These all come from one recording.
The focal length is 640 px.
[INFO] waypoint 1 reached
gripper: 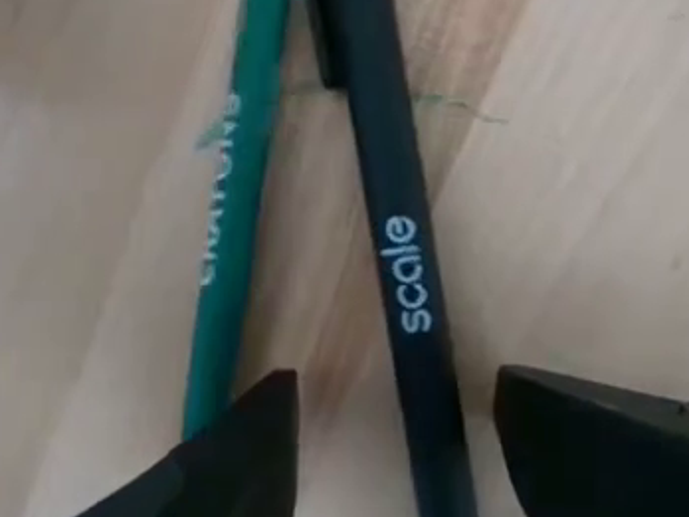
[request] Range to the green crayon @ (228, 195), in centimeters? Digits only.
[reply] 10.0
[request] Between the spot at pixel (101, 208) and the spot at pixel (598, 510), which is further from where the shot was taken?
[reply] spot at pixel (101, 208)
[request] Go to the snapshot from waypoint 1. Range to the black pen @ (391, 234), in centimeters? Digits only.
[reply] 9.7
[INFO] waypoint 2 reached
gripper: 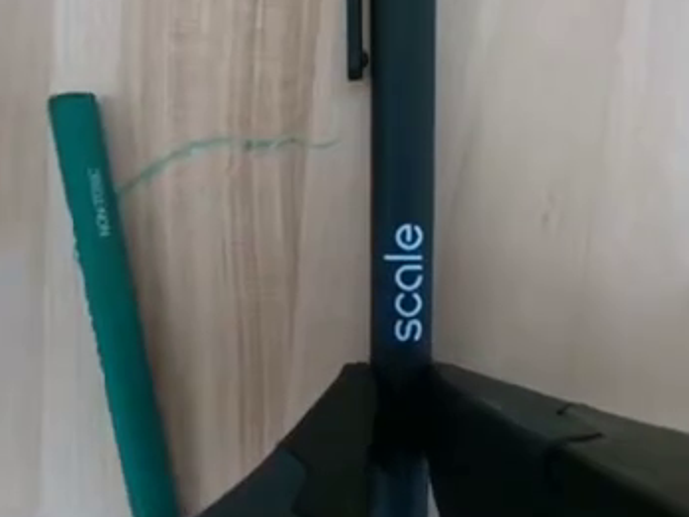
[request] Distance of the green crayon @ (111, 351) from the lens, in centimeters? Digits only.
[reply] 10.3
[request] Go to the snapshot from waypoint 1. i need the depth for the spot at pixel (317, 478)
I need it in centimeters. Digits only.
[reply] 10.7
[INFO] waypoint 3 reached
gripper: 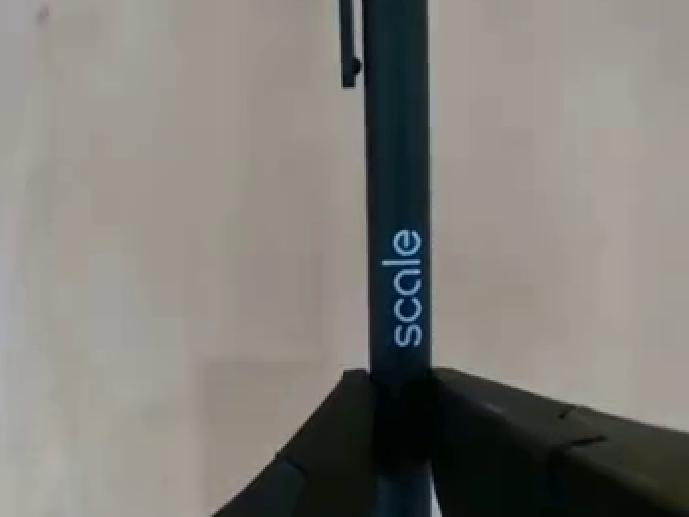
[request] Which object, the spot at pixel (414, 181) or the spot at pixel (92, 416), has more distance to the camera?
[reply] spot at pixel (92, 416)
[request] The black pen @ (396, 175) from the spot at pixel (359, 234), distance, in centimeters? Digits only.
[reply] 10.3
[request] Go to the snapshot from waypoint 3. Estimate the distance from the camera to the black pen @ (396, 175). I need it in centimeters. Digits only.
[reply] 9.9
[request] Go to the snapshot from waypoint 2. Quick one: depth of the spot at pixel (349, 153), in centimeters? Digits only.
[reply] 9.9
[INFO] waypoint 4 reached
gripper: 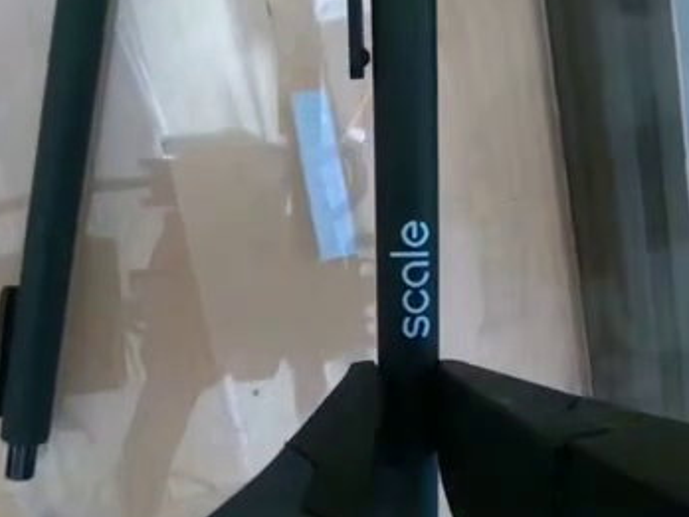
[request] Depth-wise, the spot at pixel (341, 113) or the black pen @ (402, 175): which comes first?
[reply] black pen @ (402, 175)
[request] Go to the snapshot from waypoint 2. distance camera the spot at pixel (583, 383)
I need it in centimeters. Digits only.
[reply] 9.9
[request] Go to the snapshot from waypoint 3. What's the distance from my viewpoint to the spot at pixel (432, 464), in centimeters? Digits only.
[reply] 9.5
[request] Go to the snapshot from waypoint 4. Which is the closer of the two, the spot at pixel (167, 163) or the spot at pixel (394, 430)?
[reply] spot at pixel (394, 430)
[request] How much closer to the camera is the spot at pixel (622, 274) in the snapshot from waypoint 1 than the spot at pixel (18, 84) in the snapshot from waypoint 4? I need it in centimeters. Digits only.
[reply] 4.4
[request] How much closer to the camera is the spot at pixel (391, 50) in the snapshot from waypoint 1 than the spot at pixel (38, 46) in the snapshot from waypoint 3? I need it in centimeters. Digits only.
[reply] 11.1
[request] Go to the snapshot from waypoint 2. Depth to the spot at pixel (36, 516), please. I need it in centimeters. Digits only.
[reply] 11.1
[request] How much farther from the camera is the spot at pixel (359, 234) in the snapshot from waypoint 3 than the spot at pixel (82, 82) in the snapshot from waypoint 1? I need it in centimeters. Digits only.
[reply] 9.7
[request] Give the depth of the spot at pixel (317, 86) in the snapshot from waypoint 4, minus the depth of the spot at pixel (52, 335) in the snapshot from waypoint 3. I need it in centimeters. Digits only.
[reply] -5.9
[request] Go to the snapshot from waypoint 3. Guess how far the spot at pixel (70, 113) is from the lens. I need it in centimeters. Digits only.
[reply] 20.9
